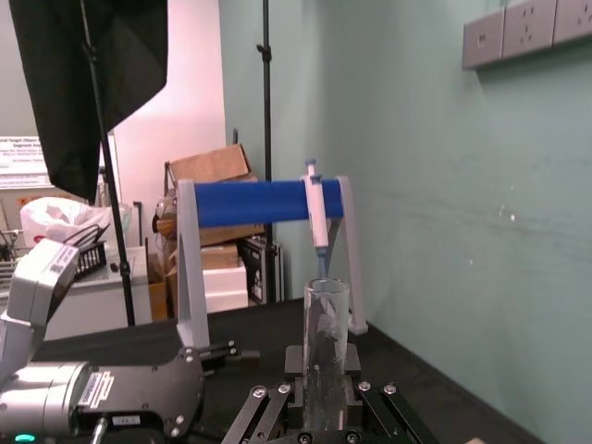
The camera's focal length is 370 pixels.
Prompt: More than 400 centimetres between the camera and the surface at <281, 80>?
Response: No.

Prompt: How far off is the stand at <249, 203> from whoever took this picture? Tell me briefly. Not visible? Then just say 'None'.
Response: It's about 57.3 centimetres away.

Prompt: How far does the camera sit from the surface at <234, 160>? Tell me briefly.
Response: I'd say 178.3 centimetres.

